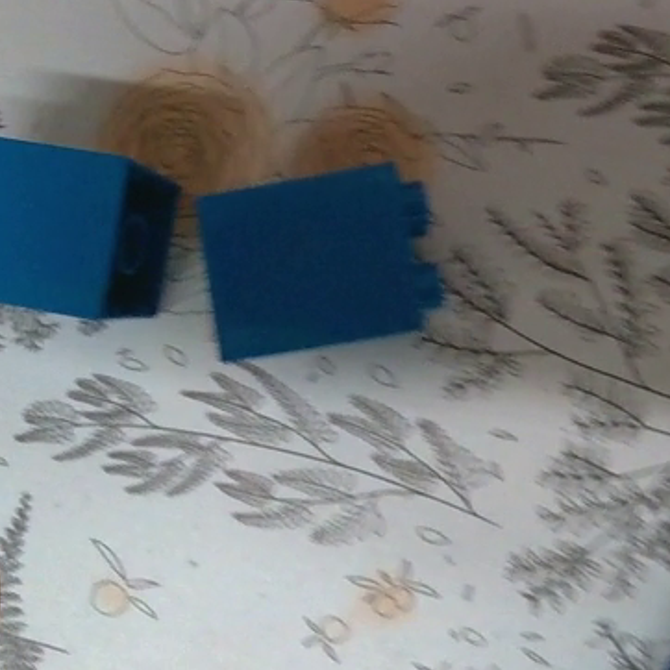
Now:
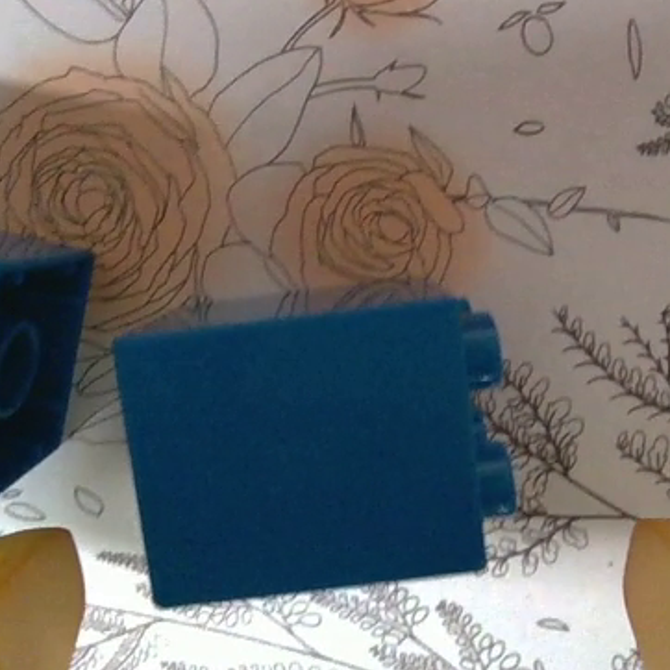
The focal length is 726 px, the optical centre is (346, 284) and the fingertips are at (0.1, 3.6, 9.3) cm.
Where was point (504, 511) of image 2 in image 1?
[434, 305]
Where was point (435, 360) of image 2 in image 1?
[383, 205]
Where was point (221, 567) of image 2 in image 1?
[261, 330]
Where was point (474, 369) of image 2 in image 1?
[409, 213]
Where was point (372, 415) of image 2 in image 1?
[346, 236]
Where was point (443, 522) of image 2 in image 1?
[391, 301]
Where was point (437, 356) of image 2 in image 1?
[384, 203]
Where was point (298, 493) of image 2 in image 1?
[305, 283]
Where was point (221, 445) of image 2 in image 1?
[258, 255]
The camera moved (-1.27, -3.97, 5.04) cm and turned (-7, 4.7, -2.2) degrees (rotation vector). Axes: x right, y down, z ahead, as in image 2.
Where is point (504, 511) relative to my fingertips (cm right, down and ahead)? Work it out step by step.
In image 1: (434, 305)
Lens distortion: small
Without the rotation = (434, 305) rotated by (7, -4.7, 2.2) degrees = (375, 218)
Shift in y = 218 - 511 = -293 px
Pixels from centre = 218 - 284 = -66 px
Depth = (focal length * move down - pixels from centre * move ahead) / shift = (726 * (-3.97) - (-66) * 5.04) / (-293) = (-2882.22 - (-332.64)) / (-293) = -2549.58 / (-293) = 8.7 cm
Right of the camera = (x - centre x) * depth / focal length = (504 - 346) * 8.7 / 726 = 1.9 cm
Down from the camera = (y - centre y) * depth / focal length = (511 - 284) * 8.7 / 726 = 2.7 cm
From the fingertips = (right, down, depth) - fingertips = (1.9, 2.7, 8.7) - (0.1, 3.6, 9.3) = (1.8, -0.9, -0.6) cm
If I closed now, would that point be between the fingertips? yes
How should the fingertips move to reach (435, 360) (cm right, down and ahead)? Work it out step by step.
In image 1: (383, 205)
Lens distortion: small
Without the rotation = (383, 205) rotated by (7, -4.7, 2.2) degrees = (328, 114)
Shift in y = 114 - 360 = -246 px
Pixels from centre = 114 - 284 = -170 px
Depth = (focal length * move down - pixels from centre * move ahead) / shift = (726 * (-3.97) - (-170) * 5.04) / (-246) = (-2882.22 - (-856.8)) / (-246) = -2025.42 / (-246) = 8.2 cm
Right of the camera = (x - centre x) * depth / focal length = (435 - 346) * 8.2 / 726 = 1.0 cm
Down from the camera = (y - centre y) * depth / focal length = (360 - 284) * 8.2 / 726 = 0.9 cm
From the fingertips = (right, down, depth) - fingertips = (1.0, 0.9, 8.2) - (0.1, 3.6, 9.3) = (0.9, -2.7, -1.1) cm
If I closed now, would that point be between the fingertips? no
